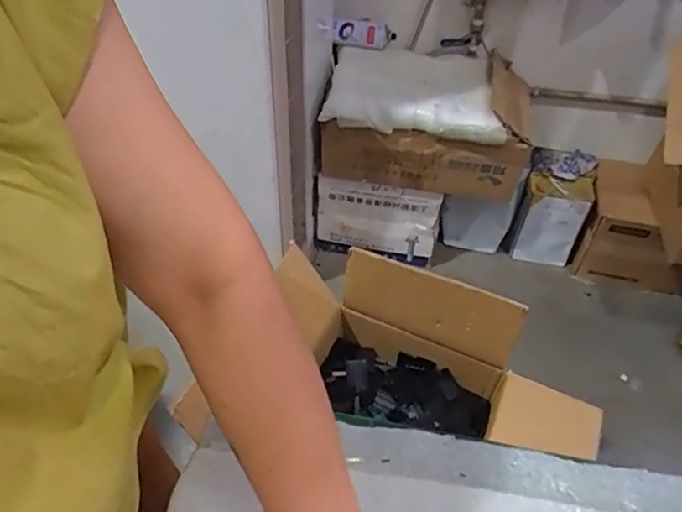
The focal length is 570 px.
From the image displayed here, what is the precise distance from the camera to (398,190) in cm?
152.4

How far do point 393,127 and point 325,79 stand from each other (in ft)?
0.713

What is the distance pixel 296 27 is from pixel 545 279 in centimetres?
106.1

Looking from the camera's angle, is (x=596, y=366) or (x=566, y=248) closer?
(x=596, y=366)

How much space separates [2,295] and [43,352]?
0.130ft

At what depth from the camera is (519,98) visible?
141.2cm

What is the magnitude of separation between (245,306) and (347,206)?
1297mm

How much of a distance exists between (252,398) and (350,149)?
1106 millimetres

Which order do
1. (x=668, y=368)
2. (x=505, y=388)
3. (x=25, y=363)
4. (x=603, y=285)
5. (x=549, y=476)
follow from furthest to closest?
(x=603, y=285) > (x=668, y=368) > (x=505, y=388) > (x=549, y=476) > (x=25, y=363)

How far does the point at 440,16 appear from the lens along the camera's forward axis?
56.26 inches

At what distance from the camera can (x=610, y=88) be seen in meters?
1.500

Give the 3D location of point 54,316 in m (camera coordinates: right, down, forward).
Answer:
(-0.112, 0.023, 0.223)

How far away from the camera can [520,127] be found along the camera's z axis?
1326 mm

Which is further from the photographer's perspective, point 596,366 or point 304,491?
point 596,366

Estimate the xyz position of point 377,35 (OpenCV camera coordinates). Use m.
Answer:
(0.095, -0.566, 1.464)

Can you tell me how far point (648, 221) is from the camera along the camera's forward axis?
1495 mm

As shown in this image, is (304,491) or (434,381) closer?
(304,491)

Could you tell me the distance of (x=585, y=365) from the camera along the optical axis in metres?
1.539

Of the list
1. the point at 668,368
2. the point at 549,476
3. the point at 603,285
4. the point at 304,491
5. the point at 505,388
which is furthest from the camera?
the point at 603,285

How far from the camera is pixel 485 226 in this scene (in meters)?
1.689

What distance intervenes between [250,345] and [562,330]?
1596mm

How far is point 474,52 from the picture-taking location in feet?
4.856

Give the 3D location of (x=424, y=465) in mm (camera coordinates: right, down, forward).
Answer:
(68, 170, 462)
